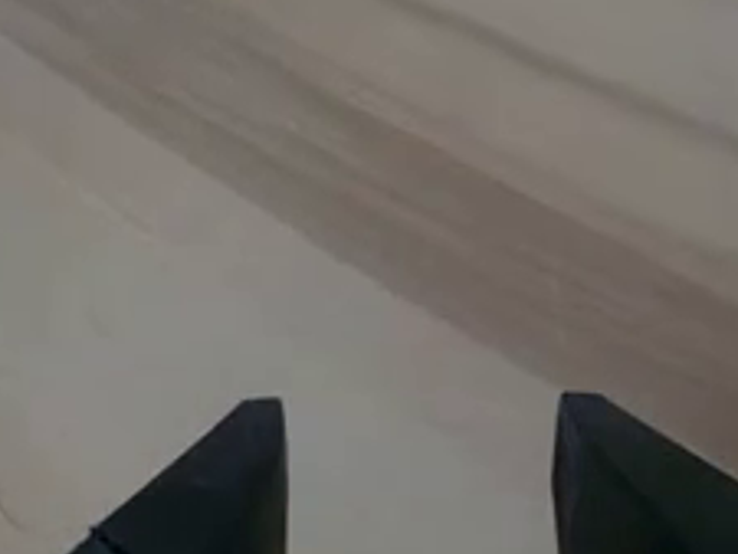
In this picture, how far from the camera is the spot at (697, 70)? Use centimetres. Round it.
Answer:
Roughly 18 centimetres from the viewpoint.
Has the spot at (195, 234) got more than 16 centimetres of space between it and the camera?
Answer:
yep
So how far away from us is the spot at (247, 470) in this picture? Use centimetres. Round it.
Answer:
Looks like 9 centimetres.
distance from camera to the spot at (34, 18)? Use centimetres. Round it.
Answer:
That's 26 centimetres.
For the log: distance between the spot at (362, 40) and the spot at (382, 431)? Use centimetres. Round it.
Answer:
That's roughly 8 centimetres.
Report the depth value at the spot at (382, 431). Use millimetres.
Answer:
Roughly 203 millimetres.
